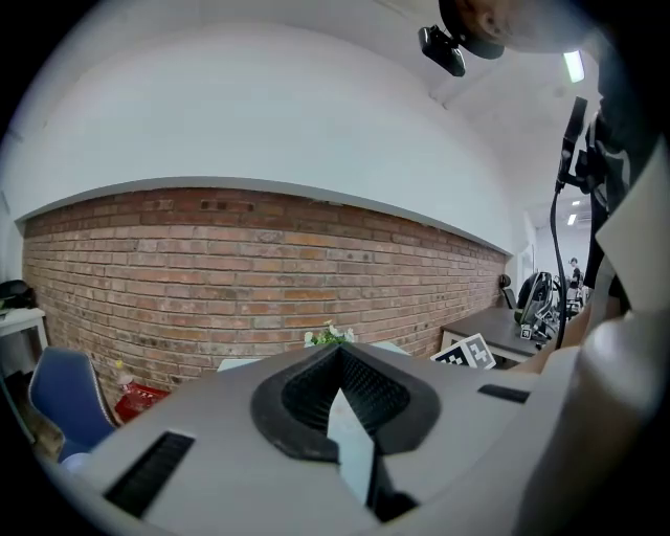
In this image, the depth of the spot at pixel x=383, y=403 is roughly 63 millimeters.
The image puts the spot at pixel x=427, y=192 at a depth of 728 millimeters.
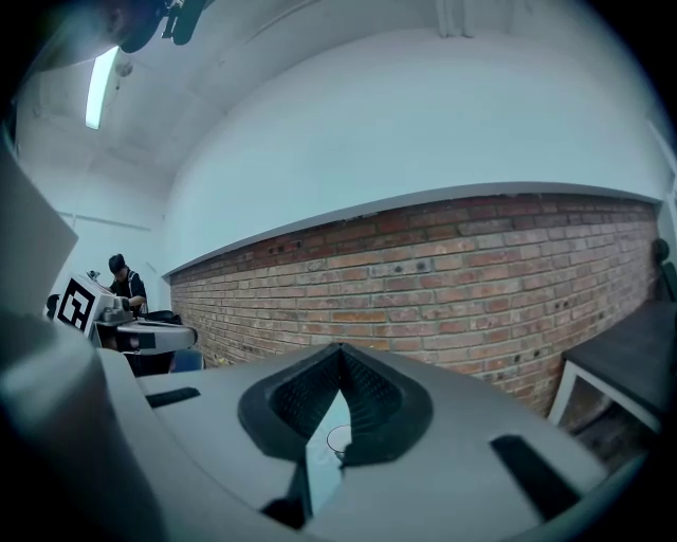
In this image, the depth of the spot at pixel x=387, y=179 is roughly 471 millimeters.
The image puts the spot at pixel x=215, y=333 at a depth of 1062 millimeters.
